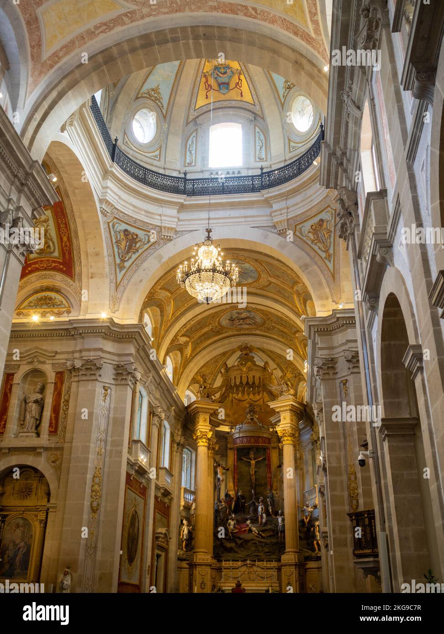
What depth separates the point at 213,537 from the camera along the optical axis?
2348 centimetres

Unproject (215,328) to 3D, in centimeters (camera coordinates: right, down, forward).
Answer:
(-27, 46, 2436)

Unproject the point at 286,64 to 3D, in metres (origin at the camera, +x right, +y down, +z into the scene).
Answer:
(1.18, -4.64, 10.89)

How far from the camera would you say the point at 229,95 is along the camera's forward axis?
62.1ft

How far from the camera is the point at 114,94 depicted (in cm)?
1677

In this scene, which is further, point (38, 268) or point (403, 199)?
point (38, 268)

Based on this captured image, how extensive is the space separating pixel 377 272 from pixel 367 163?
2.03 m

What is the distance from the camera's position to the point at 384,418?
7402mm

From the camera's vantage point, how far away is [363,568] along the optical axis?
10445 millimetres

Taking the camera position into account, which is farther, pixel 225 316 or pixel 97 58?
pixel 225 316

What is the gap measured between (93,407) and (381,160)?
33.6ft

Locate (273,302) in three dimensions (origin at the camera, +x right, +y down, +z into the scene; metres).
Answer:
(1.88, -0.53, 21.70)

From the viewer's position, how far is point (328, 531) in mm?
13969

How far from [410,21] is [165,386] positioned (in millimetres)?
16537

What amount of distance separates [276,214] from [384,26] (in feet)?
35.0

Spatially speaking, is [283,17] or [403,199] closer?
[403,199]

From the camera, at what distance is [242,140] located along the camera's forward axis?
18.9m

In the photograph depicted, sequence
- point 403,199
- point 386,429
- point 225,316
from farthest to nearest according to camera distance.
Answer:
1. point 225,316
2. point 386,429
3. point 403,199

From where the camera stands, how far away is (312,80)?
34.6 ft

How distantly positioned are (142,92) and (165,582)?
616 inches

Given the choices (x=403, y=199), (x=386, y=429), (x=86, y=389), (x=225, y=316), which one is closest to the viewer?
(x=403, y=199)

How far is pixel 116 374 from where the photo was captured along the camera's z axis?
52.0 feet

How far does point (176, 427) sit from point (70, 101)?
14966 millimetres
